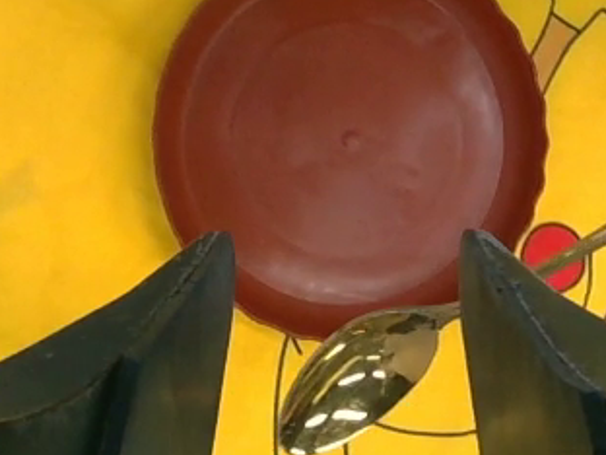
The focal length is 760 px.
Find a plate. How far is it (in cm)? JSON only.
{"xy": [352, 105], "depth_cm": 34.1}
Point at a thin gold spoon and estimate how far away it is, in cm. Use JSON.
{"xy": [360, 372], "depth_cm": 19.6}
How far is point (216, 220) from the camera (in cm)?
32.5
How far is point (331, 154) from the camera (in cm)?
33.9
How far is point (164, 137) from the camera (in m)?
0.309
